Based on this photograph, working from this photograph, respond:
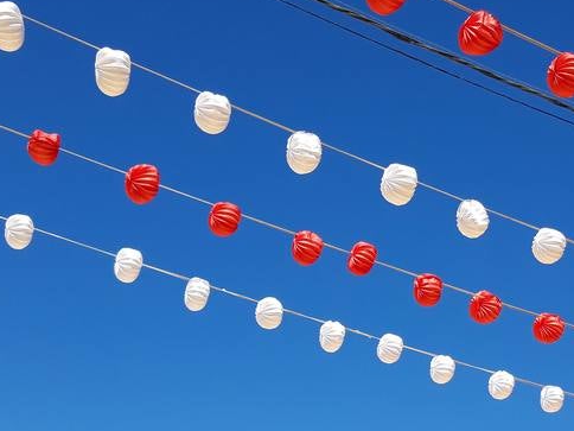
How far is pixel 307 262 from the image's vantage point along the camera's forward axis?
26.0ft

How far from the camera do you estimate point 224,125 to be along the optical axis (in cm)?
704

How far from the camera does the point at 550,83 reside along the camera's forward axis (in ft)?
22.2

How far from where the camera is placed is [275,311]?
28.5ft

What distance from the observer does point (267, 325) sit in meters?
8.68

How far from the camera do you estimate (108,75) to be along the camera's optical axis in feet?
22.1

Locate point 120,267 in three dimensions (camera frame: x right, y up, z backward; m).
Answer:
(-1.30, -0.42, -8.12)

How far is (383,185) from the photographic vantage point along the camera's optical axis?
7481 millimetres

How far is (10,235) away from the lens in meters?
7.94

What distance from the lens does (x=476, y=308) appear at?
8603mm
